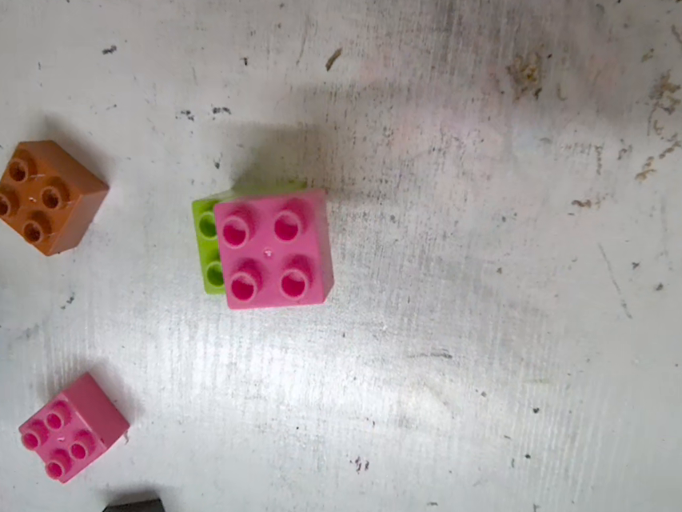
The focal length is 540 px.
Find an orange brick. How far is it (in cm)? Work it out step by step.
Position in the image: (49, 195)
Opposite edges: (17, 232), (75, 160)
Apparent size = √((75 − 17)² + (232 − 160)²) = 92 px
True size ≈ 3.5 cm
Depth = focal length × true size ÷ apparent size = 540 × 3.5 ÷ 92 = 20.5 cm
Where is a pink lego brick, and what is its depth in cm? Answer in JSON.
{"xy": [273, 232], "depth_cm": 16.2}
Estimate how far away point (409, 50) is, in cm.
20.2
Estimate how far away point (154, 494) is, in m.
0.259
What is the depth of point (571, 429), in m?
0.224
